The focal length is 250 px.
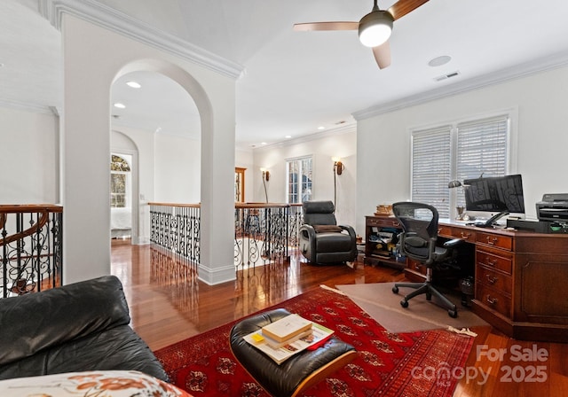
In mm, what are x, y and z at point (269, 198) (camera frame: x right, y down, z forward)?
(-496, 15, 8594)

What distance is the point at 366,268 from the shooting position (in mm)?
4137

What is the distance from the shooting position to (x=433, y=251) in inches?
102

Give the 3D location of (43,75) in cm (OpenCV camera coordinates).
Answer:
(-346, -177, 364)

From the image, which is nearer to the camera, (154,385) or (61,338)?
(154,385)

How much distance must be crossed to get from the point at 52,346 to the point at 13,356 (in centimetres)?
13

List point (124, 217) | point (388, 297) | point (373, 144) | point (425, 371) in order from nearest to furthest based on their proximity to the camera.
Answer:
point (425, 371) → point (388, 297) → point (373, 144) → point (124, 217)

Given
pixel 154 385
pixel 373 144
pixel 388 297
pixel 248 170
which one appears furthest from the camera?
pixel 248 170

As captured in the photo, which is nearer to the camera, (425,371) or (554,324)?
(425,371)

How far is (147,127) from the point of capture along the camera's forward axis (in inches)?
243

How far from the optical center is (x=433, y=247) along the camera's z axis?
259cm

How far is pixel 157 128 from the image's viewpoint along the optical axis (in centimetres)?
634

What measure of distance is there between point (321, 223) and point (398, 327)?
2516 millimetres

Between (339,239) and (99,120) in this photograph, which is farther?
(339,239)

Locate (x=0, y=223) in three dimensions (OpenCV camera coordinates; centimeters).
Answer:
(-229, 20, 204)

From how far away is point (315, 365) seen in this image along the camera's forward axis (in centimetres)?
117

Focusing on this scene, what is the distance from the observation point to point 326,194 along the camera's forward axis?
6.85m

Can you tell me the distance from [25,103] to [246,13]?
197 inches

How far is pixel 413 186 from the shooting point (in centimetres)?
448

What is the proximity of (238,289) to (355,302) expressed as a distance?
1393mm

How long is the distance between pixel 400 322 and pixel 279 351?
5.31 ft

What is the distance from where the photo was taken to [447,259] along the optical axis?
2676mm

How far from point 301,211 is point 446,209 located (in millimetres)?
3265
